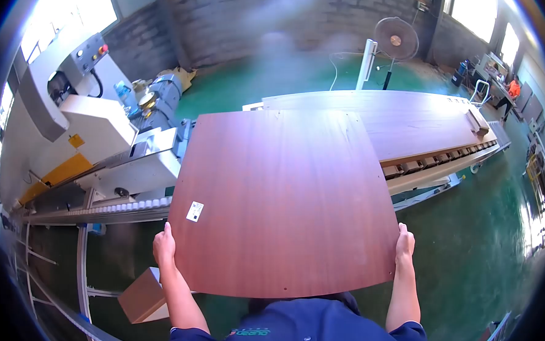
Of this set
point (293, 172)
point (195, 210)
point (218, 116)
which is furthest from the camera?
point (218, 116)

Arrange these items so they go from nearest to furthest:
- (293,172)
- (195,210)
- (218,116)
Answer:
(195,210), (293,172), (218,116)

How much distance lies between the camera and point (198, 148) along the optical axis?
2.252 feet

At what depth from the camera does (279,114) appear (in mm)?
772

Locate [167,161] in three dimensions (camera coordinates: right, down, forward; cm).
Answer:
(-54.1, -4.4, 86.2)

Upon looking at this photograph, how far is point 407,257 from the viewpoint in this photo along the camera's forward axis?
371mm

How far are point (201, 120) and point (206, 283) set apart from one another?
2.123ft

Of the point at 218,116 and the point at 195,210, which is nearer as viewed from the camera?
the point at 195,210

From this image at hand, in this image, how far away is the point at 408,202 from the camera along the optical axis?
1.411m

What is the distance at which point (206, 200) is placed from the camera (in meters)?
0.558

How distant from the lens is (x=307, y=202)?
1.791 ft

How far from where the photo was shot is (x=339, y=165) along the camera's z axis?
0.619 meters

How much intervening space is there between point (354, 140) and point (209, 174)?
0.558 meters

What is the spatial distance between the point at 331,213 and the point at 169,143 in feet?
3.456

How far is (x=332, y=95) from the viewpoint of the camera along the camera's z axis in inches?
35.32

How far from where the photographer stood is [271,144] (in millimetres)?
678

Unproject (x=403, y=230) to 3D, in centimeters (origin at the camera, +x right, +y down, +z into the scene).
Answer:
(36.8, 17.1, 41.4)

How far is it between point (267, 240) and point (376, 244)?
0.319 meters

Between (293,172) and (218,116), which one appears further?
(218,116)

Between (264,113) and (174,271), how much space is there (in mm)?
673

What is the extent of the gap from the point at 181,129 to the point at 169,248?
1003mm

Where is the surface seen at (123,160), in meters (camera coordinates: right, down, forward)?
(-0.765, -0.050, 0.737)
